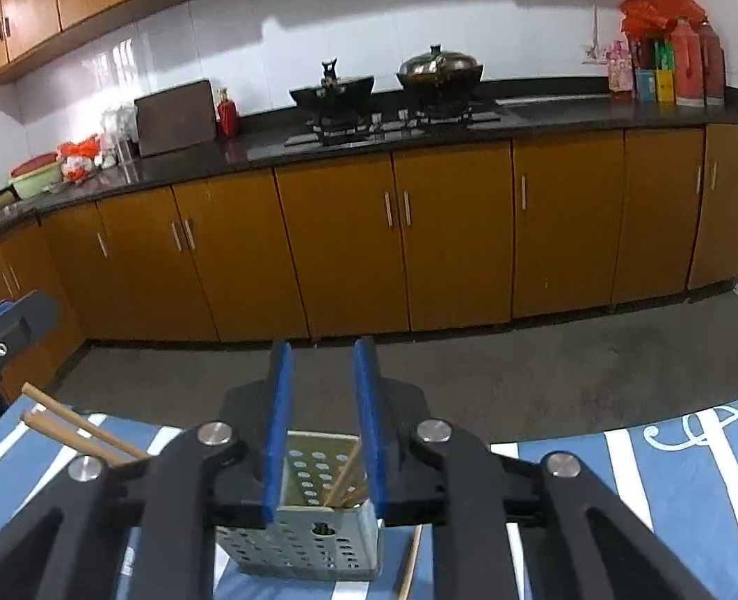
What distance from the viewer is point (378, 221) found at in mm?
1367

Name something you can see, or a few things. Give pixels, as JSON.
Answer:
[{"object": "striped blue cloth", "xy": [672, 525]}]

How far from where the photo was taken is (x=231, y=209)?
1368 millimetres

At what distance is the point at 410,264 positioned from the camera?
56.86 inches

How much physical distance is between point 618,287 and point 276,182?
1.31 meters

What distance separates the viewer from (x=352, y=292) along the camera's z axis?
4.976ft

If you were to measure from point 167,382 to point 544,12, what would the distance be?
2210 mm

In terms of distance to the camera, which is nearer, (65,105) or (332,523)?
(332,523)

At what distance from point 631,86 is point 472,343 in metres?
1.31

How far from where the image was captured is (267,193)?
1335mm

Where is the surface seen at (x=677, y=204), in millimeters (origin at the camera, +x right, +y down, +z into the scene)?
(1156, -300, 1251)

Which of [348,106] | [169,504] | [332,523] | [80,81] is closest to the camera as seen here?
[169,504]

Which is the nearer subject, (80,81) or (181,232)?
(181,232)

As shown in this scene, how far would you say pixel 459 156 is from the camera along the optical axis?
1.24 meters

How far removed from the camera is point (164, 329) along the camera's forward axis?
167.4 cm

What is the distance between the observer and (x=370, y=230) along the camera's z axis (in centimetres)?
138.5

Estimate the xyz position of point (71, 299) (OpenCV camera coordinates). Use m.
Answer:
(-1.365, 0.037, 1.640)

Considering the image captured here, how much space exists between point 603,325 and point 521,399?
0.52 metres
